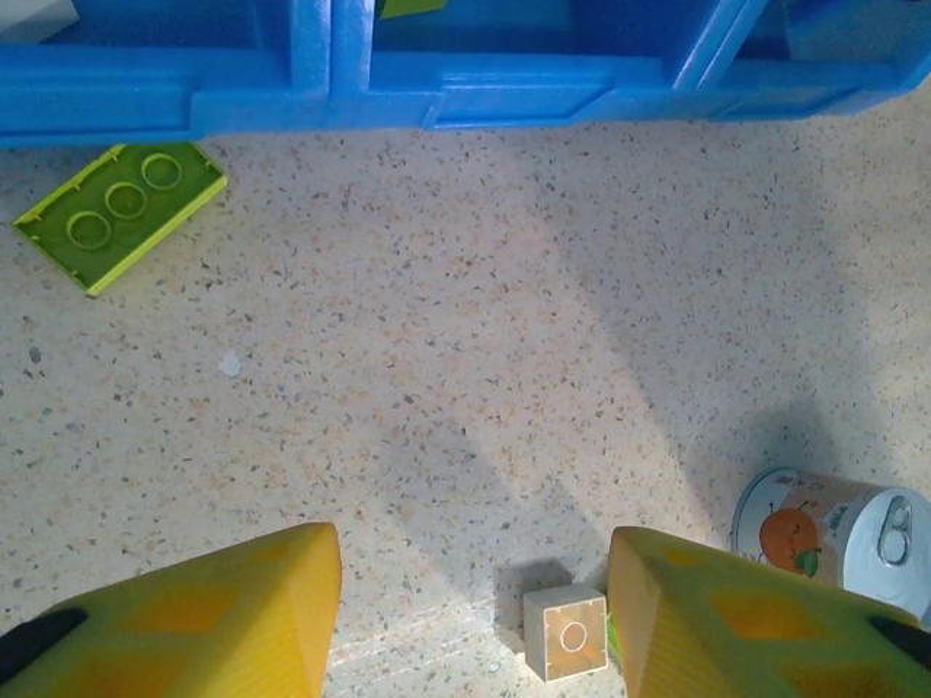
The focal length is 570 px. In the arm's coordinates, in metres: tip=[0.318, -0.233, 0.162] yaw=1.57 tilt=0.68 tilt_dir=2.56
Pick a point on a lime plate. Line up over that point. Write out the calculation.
Lime plate: at (121, 210)
Spot straight below the gripper: (326, 458)
Gap right in the image ≈ -0.075 m
Gap up in the image ≈ 0.091 m
Image right, in the arm's axes = (cos(yaw), sin(yaw)) = (cos(1.57), sin(1.57)) = (0.001, 1.000)
Image up, in the arm's axes = (-sin(yaw), cos(yaw)) = (-1.000, 0.001)
Move = gap right × image right + gap up × image up = -0.075 × (0.001, 1.000) + 0.091 × (-1.000, 0.001) = (-0.091, -0.075) m
Target = tip + move = (0.318, -0.233) + (-0.091, -0.075) = (0.227, -0.308) m
Length of the move = √((-0.091)² + (-0.075)²) = 0.118 m
Lined up to begin with (within 0.02 m)? 0.118 ≥ 0.02, so no
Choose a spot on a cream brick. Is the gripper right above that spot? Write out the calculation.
Cream brick: at (563, 631)
Spot straight below the gripper: (326, 458)
Gap right in the image ≈ 0.099 m
Gap up in the image ≈ -0.075 m
Image right, in the arm's axes = (cos(yaw), sin(yaw)) = (cos(1.57), sin(1.57)) = (0.001, 1.000)
Image up, in the arm's axes = (-sin(yaw), cos(yaw)) = (-1.000, 0.001)
Move = gap right × image right + gap up × image up = 0.099 × (0.001, 1.000) + (-0.075) × (-1.000, 0.001) = (0.075, 0.099) m
Target = tip + move = (0.318, -0.233) + (0.075, 0.099) = (0.393, -0.134) m
Length of the move = √(0.075² + 0.099²) = 0.124 m
Lined up (within 0.02 m)? 0.124 ≥ 0.02, so no
